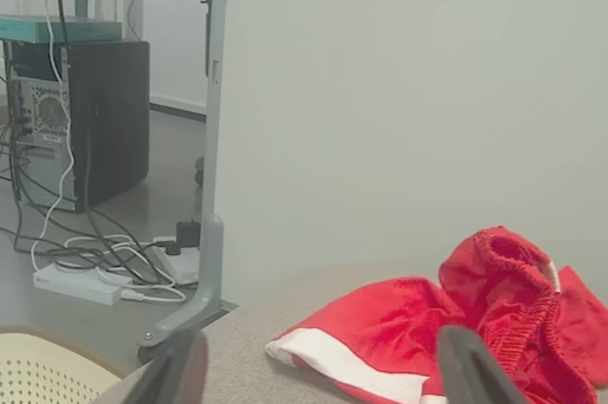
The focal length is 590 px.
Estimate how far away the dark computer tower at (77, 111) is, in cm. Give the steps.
Real size ~ 41.9 cm
Edges: (77, 43), (79, 192)
Size in pixels = sqrt((79 - 77)**2 + (192 - 43)**2) = 149 px
Distance from the camera = focal length * real size / size in pixels = 590 * 41.9 / 149 = 165.9 cm
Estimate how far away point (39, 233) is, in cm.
155.3
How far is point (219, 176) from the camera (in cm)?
105.3
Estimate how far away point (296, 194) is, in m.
0.992
